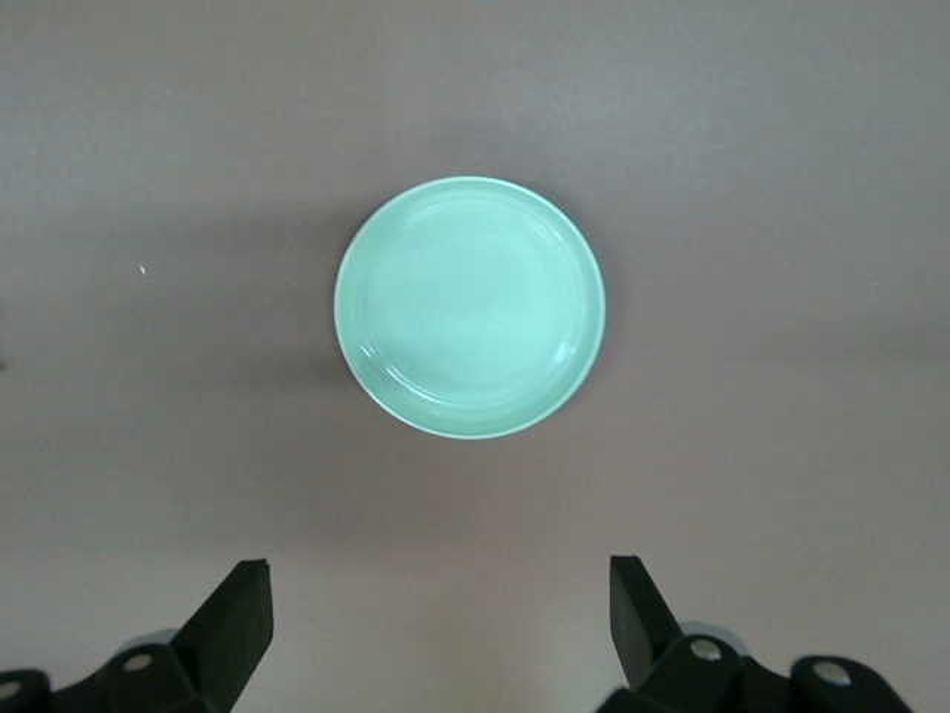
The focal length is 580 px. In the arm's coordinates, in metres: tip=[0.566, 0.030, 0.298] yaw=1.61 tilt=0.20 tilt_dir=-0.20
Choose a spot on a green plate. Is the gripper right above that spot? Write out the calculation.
Green plate: pixel (469, 311)
Going straight down, the gripper lands at: (478, 322)
Offset right in the picture: about -0.006 m
Offset up in the picture: about 0.009 m
Picture right, in the arm's axes = (cos(yaw), sin(yaw)) = (cos(1.61), sin(1.61)) = (-0.039, 0.999)
Picture up, in the arm's axes = (-sin(yaw), cos(yaw)) = (-0.999, -0.039)
Move = offset right * picture right + offset up * picture up = -0.006 * (-0.039, 0.999) + 0.009 * (-0.999, -0.039) = (-0.009, -0.006) m
New position = tip + move = (0.566, 0.030) + (-0.009, -0.006) = (0.557, 0.024) m
Length of the move = sqrt((-0.009)^2 + (-0.006)^2) = 0.011 m
Lined up (within 0.02 m)? 0.011 < 0.02, so yes
